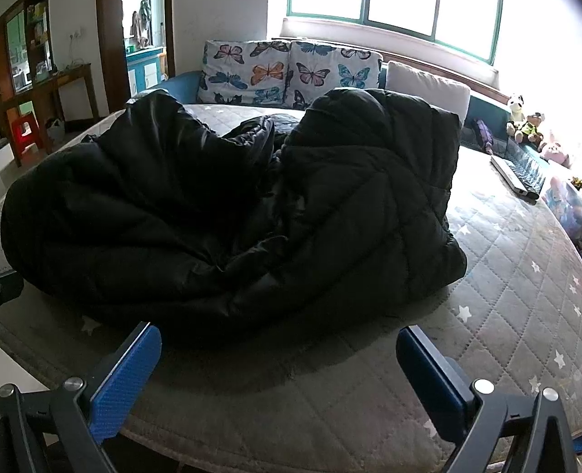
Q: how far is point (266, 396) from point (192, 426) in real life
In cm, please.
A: Best guess: 6.6 centimetres.
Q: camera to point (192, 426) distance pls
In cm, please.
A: Roughly 16.9 centimetres from the viewpoint.
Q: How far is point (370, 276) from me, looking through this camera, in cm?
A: Point (370, 276) sits about 19.3 centimetres away.
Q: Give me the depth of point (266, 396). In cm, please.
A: Somewhere near 19.6 centimetres.
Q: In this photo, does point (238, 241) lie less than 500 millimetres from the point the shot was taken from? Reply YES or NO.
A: YES
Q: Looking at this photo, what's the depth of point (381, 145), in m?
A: 0.197 metres, roughly.
